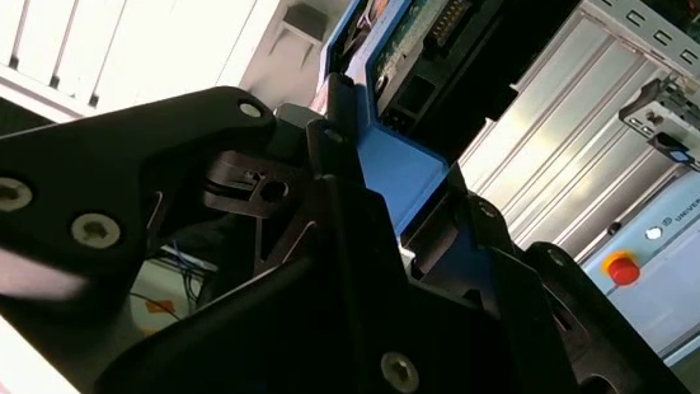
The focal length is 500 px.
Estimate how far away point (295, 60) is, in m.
0.465
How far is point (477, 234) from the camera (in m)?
0.115
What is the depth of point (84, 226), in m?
0.070
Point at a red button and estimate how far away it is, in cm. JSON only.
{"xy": [623, 270], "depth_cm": 52.4}
